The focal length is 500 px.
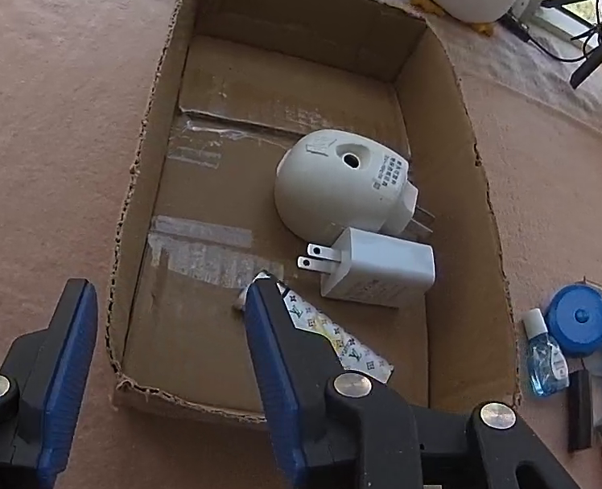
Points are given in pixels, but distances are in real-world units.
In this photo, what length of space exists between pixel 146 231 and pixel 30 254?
2.26 inches

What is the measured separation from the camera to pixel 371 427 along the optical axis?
0.077 meters

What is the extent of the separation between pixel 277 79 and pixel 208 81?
4.9cm

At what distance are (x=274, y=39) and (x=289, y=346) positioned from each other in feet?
0.903

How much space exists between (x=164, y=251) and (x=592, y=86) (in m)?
0.557

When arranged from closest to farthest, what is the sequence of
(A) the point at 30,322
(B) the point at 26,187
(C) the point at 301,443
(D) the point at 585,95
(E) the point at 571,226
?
(C) the point at 301,443, (A) the point at 30,322, (B) the point at 26,187, (E) the point at 571,226, (D) the point at 585,95

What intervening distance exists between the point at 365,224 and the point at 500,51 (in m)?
0.346

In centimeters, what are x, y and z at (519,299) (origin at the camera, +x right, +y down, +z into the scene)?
(14.5, 4.0, 30.4)

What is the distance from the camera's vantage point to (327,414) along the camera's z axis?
0.084 m

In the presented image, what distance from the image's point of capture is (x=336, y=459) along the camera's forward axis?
0.076 m

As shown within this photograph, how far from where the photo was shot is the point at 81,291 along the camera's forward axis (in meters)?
0.104

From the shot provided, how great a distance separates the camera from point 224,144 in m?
0.272

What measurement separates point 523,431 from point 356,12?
295 millimetres

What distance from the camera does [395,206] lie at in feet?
0.761

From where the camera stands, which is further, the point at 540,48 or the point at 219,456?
the point at 540,48

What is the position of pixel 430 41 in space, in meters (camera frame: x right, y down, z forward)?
(0.093, -0.130, 0.308)

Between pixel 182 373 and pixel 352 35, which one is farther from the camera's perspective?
pixel 352 35

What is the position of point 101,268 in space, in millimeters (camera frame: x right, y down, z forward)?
(-92, 13, 219)

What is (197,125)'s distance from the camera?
27.2cm

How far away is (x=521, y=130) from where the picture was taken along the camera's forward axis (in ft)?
1.310

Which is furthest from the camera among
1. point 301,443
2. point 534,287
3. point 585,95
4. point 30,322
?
point 585,95

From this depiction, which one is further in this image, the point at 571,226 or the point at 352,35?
the point at 571,226

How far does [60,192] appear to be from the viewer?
0.751ft
